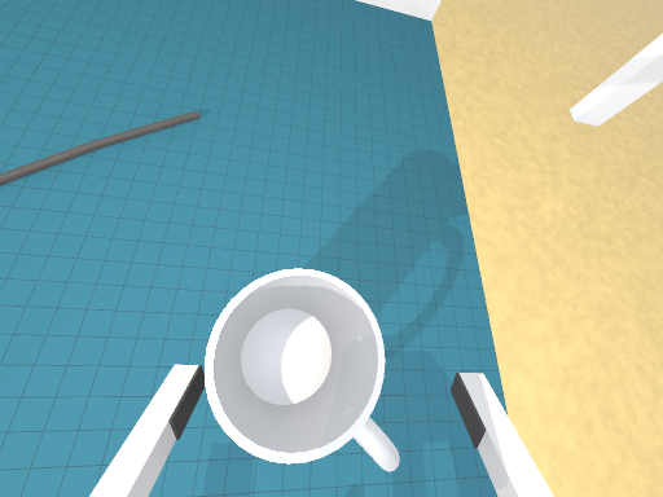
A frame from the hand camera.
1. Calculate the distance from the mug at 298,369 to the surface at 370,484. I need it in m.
0.09 m.
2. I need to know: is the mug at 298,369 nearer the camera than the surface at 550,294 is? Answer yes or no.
Yes.
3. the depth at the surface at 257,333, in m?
0.19 m.
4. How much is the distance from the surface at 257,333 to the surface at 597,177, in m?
2.34 m.
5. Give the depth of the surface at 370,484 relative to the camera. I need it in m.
0.18 m.
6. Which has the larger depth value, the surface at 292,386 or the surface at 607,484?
The surface at 607,484.
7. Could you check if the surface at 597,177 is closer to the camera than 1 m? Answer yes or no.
No.
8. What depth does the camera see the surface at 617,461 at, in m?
1.05 m.
